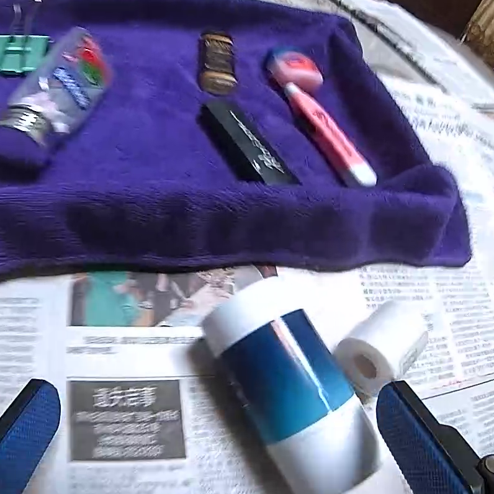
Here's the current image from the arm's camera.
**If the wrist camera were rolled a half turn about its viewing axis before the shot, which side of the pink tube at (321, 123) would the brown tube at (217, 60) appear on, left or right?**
right

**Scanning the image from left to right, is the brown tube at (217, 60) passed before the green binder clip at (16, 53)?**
no

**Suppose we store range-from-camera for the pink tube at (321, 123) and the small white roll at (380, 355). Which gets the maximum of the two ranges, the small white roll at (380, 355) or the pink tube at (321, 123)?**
the pink tube

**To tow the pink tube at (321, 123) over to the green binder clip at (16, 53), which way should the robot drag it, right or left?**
left

